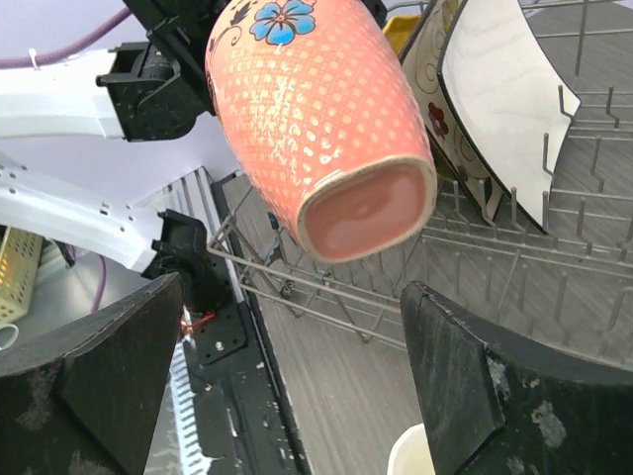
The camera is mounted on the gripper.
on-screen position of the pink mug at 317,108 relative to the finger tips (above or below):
above
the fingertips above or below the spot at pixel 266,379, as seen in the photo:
above
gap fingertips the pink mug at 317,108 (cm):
6
